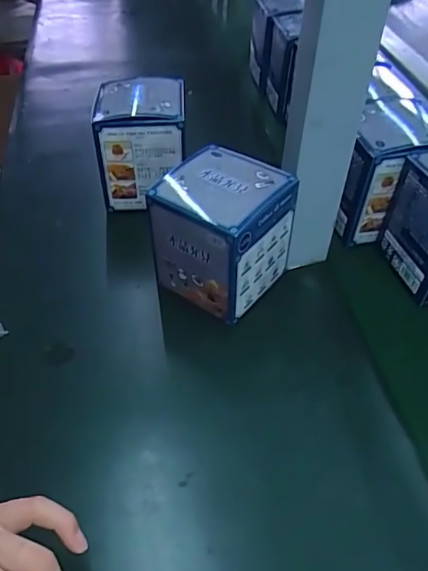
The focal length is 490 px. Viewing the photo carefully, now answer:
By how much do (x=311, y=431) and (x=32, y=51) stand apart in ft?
2.561

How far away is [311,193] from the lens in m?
0.395

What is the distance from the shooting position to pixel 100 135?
44.2 centimetres

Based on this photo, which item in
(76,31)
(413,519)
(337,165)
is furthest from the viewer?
(76,31)

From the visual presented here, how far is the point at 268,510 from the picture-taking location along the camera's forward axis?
0.283m

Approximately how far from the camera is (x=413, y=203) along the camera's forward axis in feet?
1.356

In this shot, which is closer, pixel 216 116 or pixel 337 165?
pixel 337 165

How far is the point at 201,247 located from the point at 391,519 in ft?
0.696

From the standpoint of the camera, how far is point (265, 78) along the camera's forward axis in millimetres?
710

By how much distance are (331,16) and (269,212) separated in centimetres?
11.7

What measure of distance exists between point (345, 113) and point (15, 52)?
1.529m

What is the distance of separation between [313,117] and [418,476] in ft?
0.810

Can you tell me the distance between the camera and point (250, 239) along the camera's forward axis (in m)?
0.342

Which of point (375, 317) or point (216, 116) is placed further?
point (216, 116)

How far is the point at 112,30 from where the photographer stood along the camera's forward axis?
3.216ft

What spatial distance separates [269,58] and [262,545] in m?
0.616

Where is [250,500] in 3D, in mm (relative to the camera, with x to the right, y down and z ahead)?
(22, 131, 288)

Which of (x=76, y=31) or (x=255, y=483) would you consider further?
(x=76, y=31)

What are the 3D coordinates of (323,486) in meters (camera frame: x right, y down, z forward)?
(0.066, 0.122, 0.289)

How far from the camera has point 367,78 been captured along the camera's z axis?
0.346 metres

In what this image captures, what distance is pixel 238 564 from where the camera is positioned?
0.263 meters

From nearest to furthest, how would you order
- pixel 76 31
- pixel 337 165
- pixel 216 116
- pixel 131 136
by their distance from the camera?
pixel 337 165 < pixel 131 136 < pixel 216 116 < pixel 76 31

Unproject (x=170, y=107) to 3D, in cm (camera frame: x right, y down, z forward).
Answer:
(-3.9, -15.4, 44.8)
